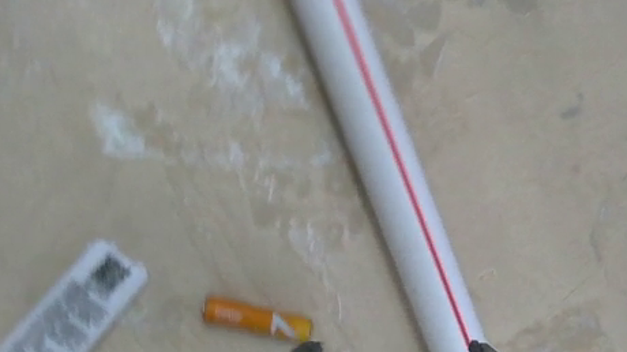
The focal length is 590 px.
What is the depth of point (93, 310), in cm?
21.7
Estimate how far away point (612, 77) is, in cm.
30.5
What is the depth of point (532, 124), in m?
0.288
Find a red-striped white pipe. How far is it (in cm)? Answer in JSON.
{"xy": [326, 4], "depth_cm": 22.7}
